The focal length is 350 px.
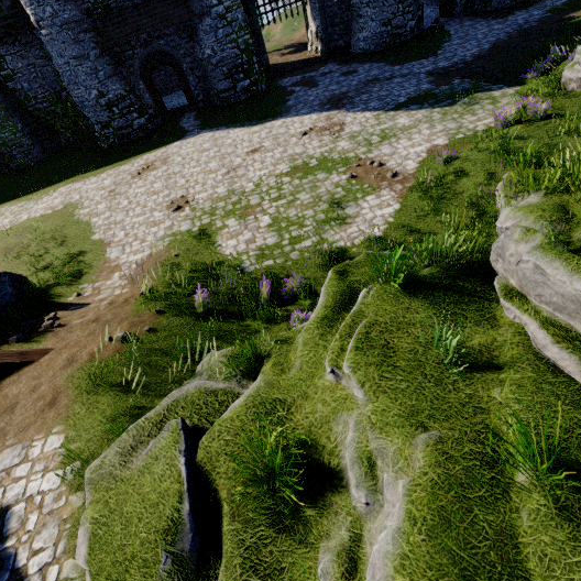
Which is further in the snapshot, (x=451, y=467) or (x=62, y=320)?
(x=62, y=320)

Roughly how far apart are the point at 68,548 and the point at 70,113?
28805 millimetres

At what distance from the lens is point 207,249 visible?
11.6 m

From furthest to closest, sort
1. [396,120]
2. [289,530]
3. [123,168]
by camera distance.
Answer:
[123,168] > [396,120] > [289,530]

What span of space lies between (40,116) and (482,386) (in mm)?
31410

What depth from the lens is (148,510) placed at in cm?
418

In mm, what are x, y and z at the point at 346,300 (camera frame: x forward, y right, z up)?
(6350, 999, -183)

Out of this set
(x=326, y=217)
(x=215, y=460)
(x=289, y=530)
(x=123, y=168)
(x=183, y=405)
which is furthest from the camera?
(x=123, y=168)

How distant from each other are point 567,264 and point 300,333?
12.2 ft

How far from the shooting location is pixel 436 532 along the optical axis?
305 centimetres

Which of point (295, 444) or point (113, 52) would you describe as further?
point (113, 52)

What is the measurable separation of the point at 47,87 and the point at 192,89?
993 centimetres

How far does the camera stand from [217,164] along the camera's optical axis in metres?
16.5

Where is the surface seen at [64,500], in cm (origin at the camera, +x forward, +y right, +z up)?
(508, -320, -296)

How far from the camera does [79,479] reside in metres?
5.25

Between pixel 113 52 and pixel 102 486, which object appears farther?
pixel 113 52

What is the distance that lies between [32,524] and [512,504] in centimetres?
594

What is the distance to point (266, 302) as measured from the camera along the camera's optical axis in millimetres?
9389

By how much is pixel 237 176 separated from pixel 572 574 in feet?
49.0

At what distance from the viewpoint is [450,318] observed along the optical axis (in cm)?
505

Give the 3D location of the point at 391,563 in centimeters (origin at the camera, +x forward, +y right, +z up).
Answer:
(294, 82, -222)

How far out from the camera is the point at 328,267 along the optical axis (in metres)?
10.0

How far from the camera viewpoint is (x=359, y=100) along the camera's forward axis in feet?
58.2
